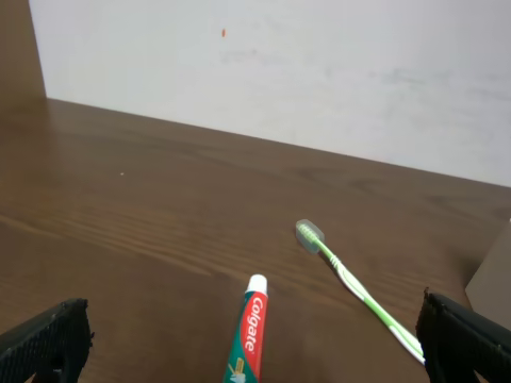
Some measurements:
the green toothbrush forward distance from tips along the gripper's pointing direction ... 24 centimetres
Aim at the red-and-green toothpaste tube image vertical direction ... down
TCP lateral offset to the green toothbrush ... right 7 centimetres
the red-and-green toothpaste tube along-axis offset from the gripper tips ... 9 centimetres
